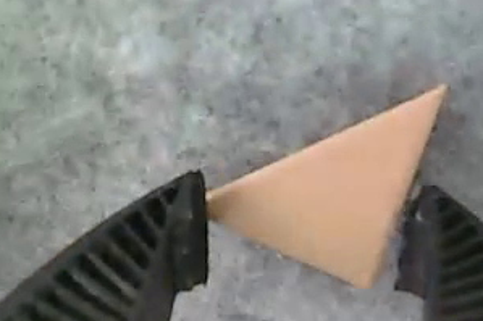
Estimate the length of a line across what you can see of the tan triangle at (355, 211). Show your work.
Actual span ≈ 2.1 cm
Edges: (323, 141), (380, 265)
Span in pixels = sqrt((380 - 323)^2 + (265 - 141)^2) = 136 px
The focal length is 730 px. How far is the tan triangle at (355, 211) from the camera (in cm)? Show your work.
Depth = focal length * actual span / span in pixels = 730 * 2.1 / 136 = 11.3 cm
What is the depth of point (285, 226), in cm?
11.8
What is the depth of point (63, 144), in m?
0.139
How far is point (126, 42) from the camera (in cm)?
13.6
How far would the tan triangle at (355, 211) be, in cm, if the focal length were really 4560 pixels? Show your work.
Depth = focal length * actual span / span in pixels = 4560 * 2.1 / 136 = 70.4 cm
